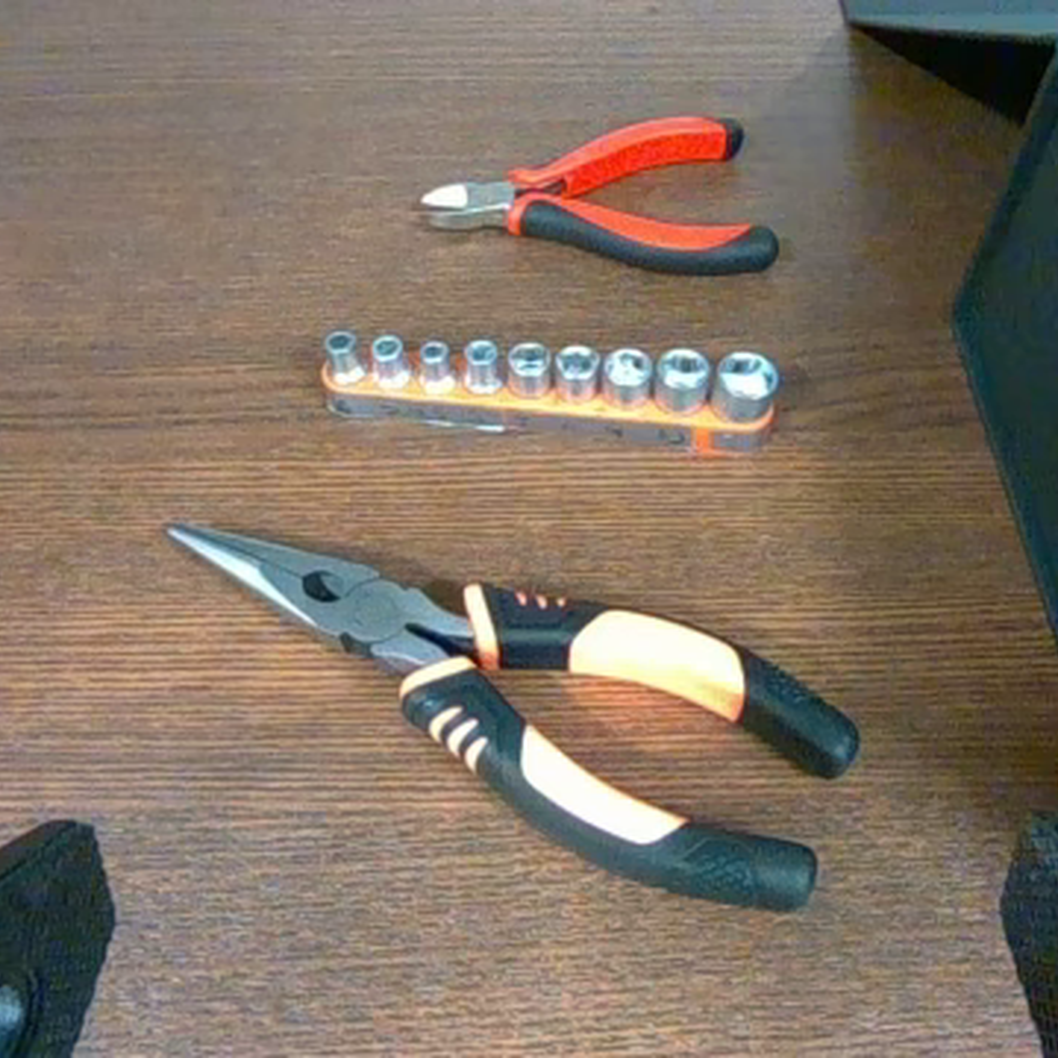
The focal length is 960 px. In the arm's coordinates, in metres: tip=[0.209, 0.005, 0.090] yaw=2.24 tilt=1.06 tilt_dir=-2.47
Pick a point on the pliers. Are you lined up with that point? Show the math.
Pliers: pixel (518, 630)
Spot straight below the gripper: (565, 1018)
Offset right in the image ≈ -0.010 m
Offset up in the image ≈ 0.076 m
Image right, in the arm's axes = (cos(yaw), sin(yaw)) = (cos(2.24), sin(2.24)) = (-0.620, 0.784)
Image up, in the arm's axes = (-sin(yaw), cos(yaw)) = (-0.784, -0.620)
Move = offset right · image right + offset up · image up = -0.010 · (-0.620, 0.784) + 0.076 · (-0.784, -0.620) = (-0.053, -0.055) m
New position = tip + move = (0.209, 0.005) + (-0.053, -0.055) = (0.156, -0.050) m
Length of the move = √((-0.053)² + (-0.055)²) = 0.076 m
Lined up (within 0.02 m)? 0.076 ≥ 0.02, so no
